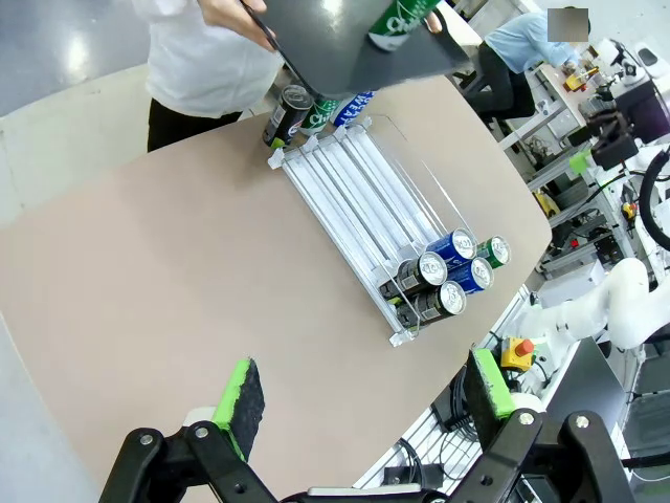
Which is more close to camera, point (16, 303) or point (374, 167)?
The nearer one is point (16, 303).
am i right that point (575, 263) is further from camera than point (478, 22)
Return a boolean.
false
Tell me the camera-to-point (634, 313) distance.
The camera is 25.2in from point (634, 313).
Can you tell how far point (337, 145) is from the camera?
I'd say 27.6in.
